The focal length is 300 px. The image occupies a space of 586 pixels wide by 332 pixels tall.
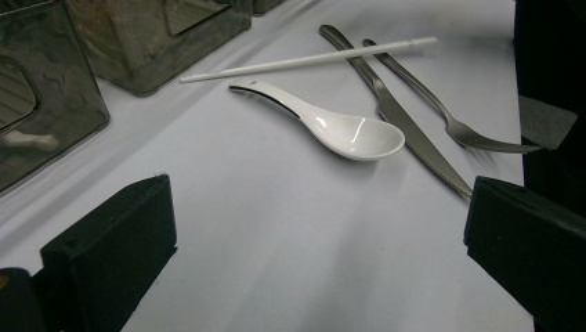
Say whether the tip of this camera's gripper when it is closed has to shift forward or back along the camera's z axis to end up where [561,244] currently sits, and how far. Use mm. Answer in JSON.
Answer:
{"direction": "back", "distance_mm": 53}

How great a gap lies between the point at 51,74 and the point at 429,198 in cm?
22.1

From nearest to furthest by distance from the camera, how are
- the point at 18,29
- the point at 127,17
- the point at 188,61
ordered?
the point at 18,29 → the point at 127,17 → the point at 188,61

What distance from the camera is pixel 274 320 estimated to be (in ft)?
0.433

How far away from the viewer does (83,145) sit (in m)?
0.182

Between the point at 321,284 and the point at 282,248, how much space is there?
0.026m

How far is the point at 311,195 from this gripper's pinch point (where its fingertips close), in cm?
6.5

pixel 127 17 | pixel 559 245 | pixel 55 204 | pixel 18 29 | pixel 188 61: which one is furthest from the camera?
pixel 188 61

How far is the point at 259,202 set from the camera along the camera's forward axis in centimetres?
17.1

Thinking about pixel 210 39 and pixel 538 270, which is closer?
pixel 538 270

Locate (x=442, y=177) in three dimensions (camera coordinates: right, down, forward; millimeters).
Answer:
(97, 7, 193)

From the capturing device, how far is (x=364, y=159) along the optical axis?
181 millimetres

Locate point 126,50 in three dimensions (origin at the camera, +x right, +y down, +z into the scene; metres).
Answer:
(-0.107, -0.074, 0.191)

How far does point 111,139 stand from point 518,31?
0.448m

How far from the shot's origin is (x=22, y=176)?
6.28 inches

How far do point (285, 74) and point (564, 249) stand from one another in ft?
0.744

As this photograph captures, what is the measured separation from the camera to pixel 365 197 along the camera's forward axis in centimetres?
18.1

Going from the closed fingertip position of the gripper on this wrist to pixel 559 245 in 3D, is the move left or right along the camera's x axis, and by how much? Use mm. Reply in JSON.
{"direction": "right", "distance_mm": 45}

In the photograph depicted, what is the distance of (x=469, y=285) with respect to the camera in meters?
0.152

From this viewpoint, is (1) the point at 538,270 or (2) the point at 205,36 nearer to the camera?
(1) the point at 538,270

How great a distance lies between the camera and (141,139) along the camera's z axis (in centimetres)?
19.2

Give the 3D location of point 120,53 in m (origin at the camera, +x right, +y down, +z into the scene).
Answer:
(-0.111, -0.073, 0.193)

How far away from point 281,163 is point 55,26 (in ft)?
0.444

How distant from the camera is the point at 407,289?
147 mm

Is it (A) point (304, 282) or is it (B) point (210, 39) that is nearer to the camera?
(A) point (304, 282)

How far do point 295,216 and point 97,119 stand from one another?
0.453ft

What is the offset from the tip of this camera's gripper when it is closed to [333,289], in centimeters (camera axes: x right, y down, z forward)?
(1.0, 5.2, 3.0)
